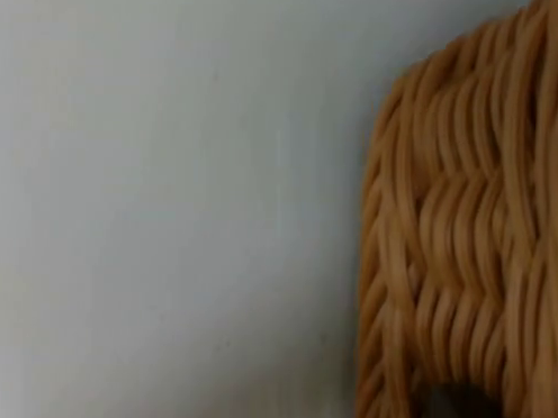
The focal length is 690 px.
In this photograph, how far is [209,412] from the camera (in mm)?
154

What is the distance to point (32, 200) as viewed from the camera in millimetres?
127

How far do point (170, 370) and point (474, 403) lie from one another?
0.219 ft

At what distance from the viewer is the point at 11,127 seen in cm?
12.4

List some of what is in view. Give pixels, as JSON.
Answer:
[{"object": "basket", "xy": [484, 287]}]

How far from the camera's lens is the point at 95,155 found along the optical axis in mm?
132

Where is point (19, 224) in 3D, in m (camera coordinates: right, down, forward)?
(-0.048, 0.003, 0.127)

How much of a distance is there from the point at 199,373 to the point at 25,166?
5.9 cm

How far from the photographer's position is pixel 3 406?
12.9 centimetres

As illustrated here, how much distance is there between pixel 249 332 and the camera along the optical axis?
15.5cm

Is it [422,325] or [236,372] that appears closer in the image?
[422,325]

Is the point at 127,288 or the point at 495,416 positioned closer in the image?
the point at 495,416

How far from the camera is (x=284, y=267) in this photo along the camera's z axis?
6.19 inches

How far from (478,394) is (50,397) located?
0.08 meters

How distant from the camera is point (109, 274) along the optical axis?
0.14m

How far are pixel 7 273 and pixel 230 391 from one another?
0.188 ft

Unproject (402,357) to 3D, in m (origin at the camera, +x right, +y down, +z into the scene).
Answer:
(0.021, 0.026, 0.121)
